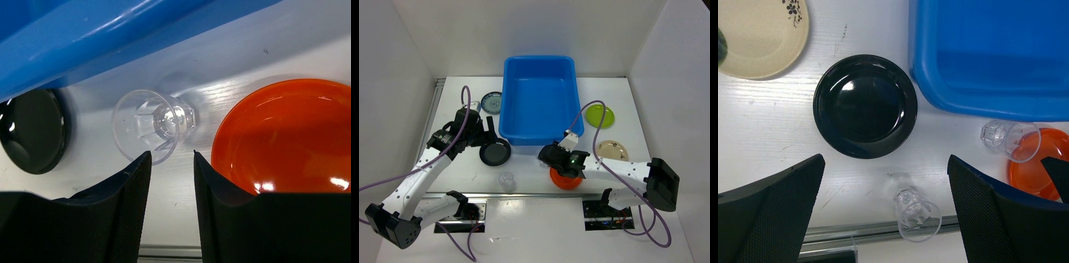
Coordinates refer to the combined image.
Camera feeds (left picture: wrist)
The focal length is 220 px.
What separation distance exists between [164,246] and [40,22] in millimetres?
265

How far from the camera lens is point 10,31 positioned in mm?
247

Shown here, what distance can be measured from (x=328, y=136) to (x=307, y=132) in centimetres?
1.7

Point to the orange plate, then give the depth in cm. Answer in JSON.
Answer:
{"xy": [285, 137], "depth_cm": 19.8}

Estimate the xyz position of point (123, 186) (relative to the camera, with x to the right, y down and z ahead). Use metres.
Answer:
(-0.023, 0.023, 0.087)

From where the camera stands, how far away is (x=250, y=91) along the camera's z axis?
209 mm

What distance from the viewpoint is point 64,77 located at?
21.7 cm

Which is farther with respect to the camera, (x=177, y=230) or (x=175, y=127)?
(x=177, y=230)

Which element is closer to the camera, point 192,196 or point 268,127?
point 268,127

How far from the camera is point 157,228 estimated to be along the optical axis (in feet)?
0.89

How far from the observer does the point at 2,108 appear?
33.2 centimetres

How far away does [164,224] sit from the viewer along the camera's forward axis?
0.870 ft

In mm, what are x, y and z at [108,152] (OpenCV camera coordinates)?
(-94, 30, 284)

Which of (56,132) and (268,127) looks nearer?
(268,127)

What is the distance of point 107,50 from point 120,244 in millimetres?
81

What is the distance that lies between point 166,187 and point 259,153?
11.5 centimetres

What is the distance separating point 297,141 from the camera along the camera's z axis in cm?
19.5

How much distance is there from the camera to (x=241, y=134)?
0.21m
